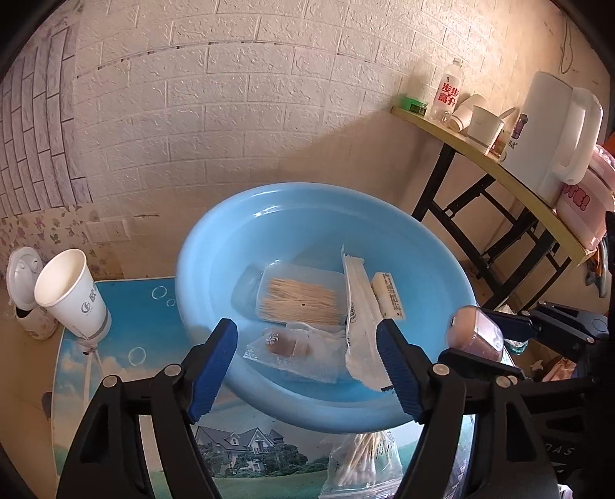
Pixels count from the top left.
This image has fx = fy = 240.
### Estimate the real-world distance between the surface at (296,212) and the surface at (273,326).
roughly 0.131 m

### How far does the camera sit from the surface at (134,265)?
roughly 0.709 m

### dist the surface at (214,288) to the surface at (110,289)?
roughly 0.176 m

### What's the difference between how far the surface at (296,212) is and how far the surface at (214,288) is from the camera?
roughly 0.091 m

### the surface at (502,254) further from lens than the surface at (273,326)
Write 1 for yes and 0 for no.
1

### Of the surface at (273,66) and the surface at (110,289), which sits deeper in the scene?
the surface at (273,66)

